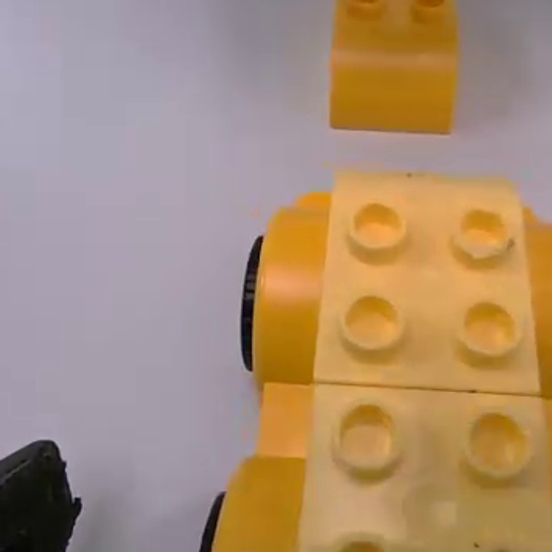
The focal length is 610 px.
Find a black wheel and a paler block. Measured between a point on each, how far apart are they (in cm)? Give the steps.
Black wheel: at (257, 246), depth ≈ 10.9 cm
Paler block: at (426, 293), depth ≈ 9.1 cm
Offset in the image plane ≈ 2.9 cm
Depth offset = 10.9 - 9.1 = 1.8 cm
Straight-line distance = √(offset in the image plane² + depth offset²) = √(2.9² + 1.8²) = 3.4 cm
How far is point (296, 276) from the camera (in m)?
0.10
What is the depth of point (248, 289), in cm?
10.4
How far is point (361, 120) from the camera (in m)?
0.16
